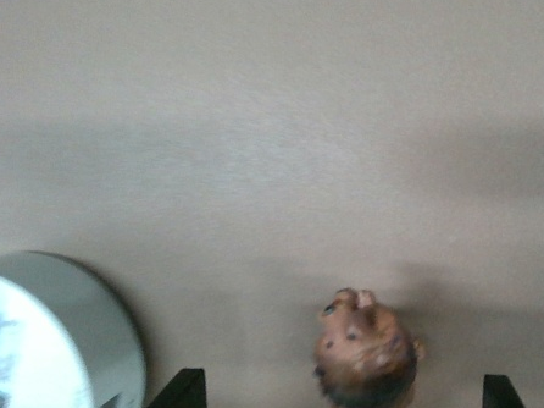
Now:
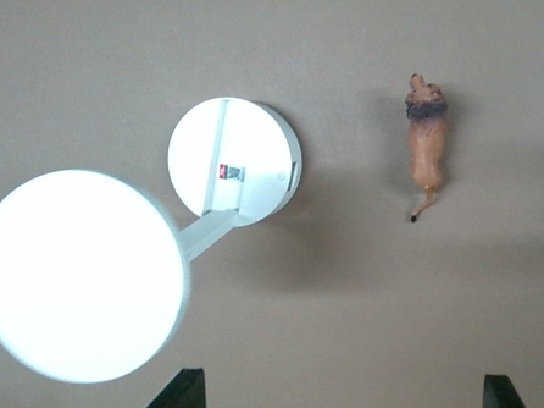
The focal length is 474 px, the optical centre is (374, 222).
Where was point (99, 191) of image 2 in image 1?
out of view
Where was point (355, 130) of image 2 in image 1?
[243, 332]
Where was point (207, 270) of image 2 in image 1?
out of view
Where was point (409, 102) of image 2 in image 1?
[318, 362]
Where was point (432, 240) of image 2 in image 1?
out of view
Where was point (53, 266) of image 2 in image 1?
out of view
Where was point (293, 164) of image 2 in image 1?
out of view
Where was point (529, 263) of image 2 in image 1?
out of view
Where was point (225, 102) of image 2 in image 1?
out of view
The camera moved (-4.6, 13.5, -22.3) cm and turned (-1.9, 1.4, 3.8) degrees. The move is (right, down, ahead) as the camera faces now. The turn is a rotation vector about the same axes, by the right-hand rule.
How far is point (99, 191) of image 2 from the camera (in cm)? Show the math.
In image 1: out of view, so can't triangulate
Estimated depth: about 24.9 cm
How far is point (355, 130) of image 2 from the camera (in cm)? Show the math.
In image 1: (243, 332)
Lens distortion: small
Without the rotation = (243, 332) rotated by (1.9, -1.4, -3.8) degrees = (239, 325)
Disparity in y = 325 - 130 = 195 px
Pixels from centre = 325 - 222 = 103 px
Depth = (focal length * move down - pixels from centre * move ahead) / disparity = (474 * 13.5 - 103 * (-22.3)) / 195 = (6399 - (-2296.9)) / 195 = 8695.9 / 195 = 44.6 cm
